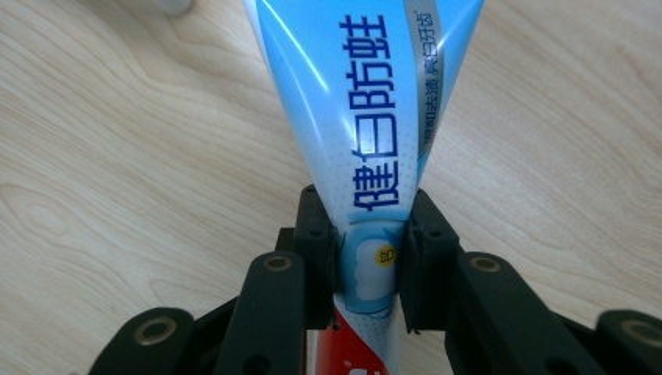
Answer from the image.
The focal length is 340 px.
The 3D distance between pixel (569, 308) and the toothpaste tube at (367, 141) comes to 16.6 centimetres.
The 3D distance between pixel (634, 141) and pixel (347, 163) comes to 17.8 centimetres.
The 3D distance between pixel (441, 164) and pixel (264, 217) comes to 9.4 centimetres.
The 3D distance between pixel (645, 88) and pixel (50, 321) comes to 32.7 centimetres.
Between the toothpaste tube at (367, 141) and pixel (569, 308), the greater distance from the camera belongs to pixel (569, 308).
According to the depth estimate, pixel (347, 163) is 7.5 centimetres from the camera.
